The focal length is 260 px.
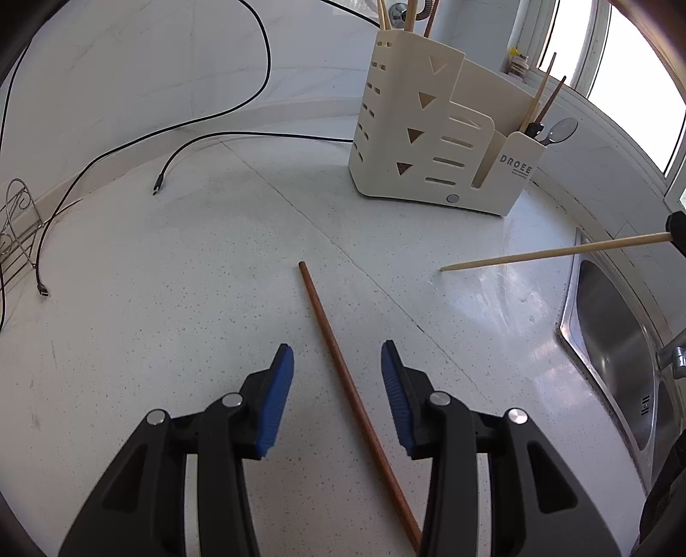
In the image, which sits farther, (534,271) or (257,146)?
(257,146)

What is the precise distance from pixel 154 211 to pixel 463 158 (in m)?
0.309

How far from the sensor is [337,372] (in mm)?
146

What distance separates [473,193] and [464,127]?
0.283 ft

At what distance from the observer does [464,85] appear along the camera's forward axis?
184mm

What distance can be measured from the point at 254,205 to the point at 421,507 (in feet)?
0.862

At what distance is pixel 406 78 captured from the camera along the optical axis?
0.498 feet

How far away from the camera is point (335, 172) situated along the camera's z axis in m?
0.279

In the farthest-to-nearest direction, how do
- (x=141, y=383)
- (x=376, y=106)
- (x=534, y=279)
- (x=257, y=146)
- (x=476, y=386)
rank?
(x=257, y=146) → (x=534, y=279) → (x=376, y=106) → (x=476, y=386) → (x=141, y=383)

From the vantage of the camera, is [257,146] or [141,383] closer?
[141,383]

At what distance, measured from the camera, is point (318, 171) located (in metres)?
0.276

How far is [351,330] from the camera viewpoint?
16.5 centimetres

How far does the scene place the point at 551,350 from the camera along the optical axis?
0.582 ft

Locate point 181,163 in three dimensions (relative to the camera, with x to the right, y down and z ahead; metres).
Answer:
(-0.199, -0.158, 0.261)

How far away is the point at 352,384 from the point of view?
0.141 m

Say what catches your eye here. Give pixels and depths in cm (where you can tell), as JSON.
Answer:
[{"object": "spoon", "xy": [562, 131]}, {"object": "speckled white counter", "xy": [172, 300], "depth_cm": 15.5}, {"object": "light wooden chopstick", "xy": [553, 253]}, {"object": "wire rack", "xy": [17, 223]}, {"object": "brown chopstick", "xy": [343, 369], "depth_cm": 14.7}]

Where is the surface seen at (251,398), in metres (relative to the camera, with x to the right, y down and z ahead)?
(-0.030, 0.037, 0.080)

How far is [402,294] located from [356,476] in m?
0.127
